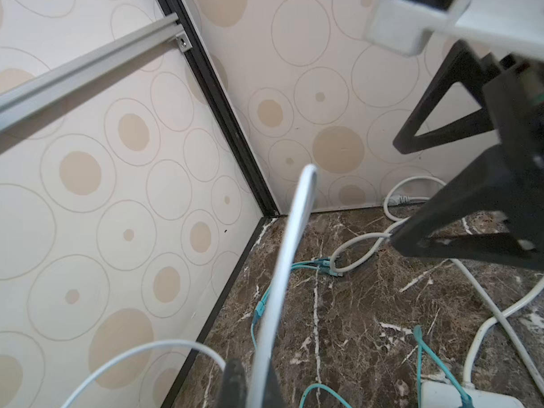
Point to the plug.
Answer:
[305, 179]

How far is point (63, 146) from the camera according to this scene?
38.4 centimetres

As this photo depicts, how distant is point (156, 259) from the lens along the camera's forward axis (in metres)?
0.500

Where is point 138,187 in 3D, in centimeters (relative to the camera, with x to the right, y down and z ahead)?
(-22.2, -2.6, 48.0)

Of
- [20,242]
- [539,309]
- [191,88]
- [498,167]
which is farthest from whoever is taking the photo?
[191,88]

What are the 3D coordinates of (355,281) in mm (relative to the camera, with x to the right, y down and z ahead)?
(128, 113, 482)

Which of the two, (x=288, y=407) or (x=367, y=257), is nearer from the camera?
(x=288, y=407)

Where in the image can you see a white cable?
(280,286)

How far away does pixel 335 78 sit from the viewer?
544mm

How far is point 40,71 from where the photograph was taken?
14.37 inches

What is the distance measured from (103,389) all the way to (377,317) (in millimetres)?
395

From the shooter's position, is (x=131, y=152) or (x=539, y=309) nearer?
(x=539, y=309)

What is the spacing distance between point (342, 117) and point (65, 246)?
1.646 ft

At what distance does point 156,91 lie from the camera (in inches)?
20.57

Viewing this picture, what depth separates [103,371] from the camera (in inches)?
15.78

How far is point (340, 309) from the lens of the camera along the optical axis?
0.456m

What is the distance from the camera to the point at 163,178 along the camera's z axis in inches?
20.65

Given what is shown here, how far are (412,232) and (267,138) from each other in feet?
1.720

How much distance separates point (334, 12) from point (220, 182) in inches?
14.28
